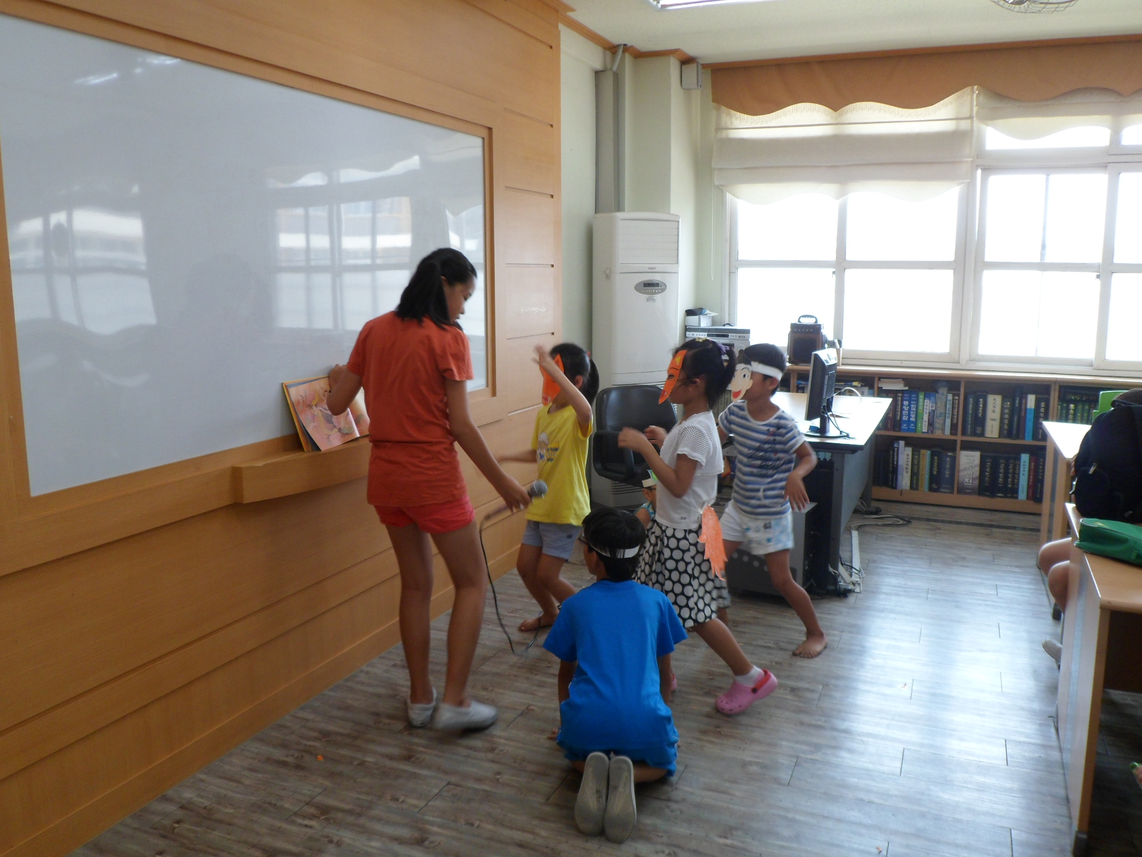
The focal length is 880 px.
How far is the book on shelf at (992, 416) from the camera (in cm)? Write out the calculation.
Edge pixels: (995, 394), (991, 437)
Actual size: about 27.3 cm
Apparent size = sqrt((995 - 991)^2 + (437 - 394)^2) = 43 px
Depth = focal length * actual size / apparent size = 880 * 27.3 / 43 = 558.7 cm
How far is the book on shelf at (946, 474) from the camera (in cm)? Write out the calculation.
Edge pixels: (948, 451), (945, 492)
Actual size: about 26.3 cm
Apparent size = sqrt((948 - 945)^2 + (492 - 451)^2) = 41 px
Depth = focal length * actual size / apparent size = 880 * 26.3 / 41 = 564.5 cm
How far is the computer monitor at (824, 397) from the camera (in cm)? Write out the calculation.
Edge pixels: (830, 348), (820, 435)
Actual size: about 38.9 cm
Apparent size = sqrt((830 - 820)^2 + (435 - 348)^2) = 88 px
Depth = focal length * actual size / apparent size = 880 * 38.9 / 88 = 389.0 cm
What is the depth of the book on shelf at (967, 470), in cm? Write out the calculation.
Edge pixels: (970, 450), (967, 494)
Actual size: about 27.1 cm
Apparent size = sqrt((970 - 967)^2 + (494 - 450)^2) = 44 px
Depth = focal length * actual size / apparent size = 880 * 27.1 / 44 = 542.0 cm
